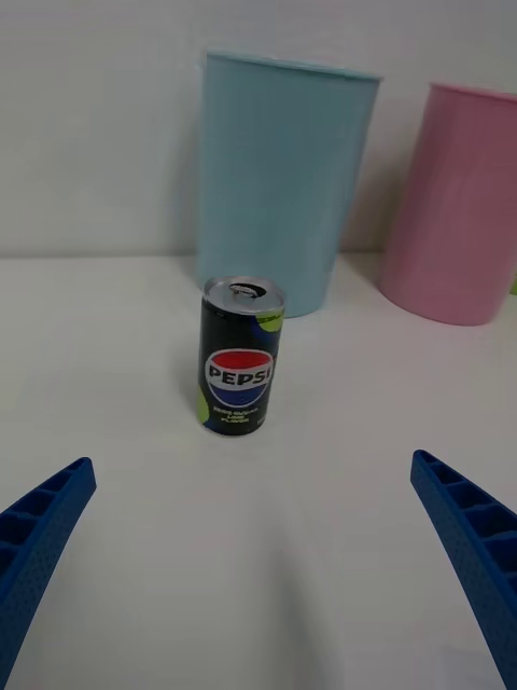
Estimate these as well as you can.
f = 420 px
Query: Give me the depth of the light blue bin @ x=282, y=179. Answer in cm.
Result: about 36.5 cm
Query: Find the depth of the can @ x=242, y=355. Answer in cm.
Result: about 25.8 cm
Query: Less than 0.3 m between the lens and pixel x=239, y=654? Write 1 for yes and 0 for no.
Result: 1
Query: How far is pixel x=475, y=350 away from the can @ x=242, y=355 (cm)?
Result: about 30.3 cm
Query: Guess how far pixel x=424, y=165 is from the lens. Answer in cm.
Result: about 43.9 cm
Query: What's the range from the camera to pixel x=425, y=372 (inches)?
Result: about 15.6 in
